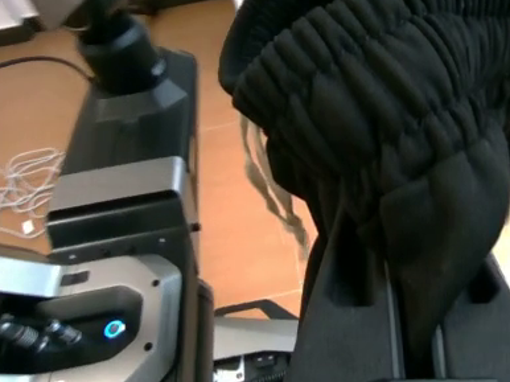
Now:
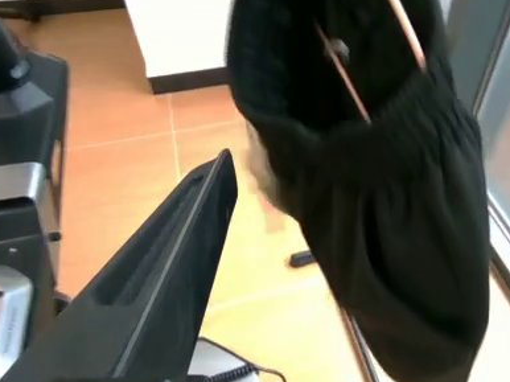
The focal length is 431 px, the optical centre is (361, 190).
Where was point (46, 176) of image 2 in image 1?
[186, 169]
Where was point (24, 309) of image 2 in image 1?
[176, 298]
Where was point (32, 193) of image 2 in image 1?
[176, 186]
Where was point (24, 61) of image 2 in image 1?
[162, 59]
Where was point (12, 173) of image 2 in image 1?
[158, 167]
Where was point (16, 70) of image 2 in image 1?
[156, 68]
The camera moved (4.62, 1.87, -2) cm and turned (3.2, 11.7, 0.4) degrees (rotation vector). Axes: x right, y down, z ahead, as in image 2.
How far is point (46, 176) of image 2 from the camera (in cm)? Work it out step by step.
In image 1: (186, 169)
Lens distortion: too large to triangulate
Depth by eye ≈ 45.4 cm
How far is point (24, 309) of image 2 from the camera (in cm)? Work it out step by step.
In image 1: (176, 298)
Lens distortion: too large to triangulate
Depth by eye ≈ 37.2 cm
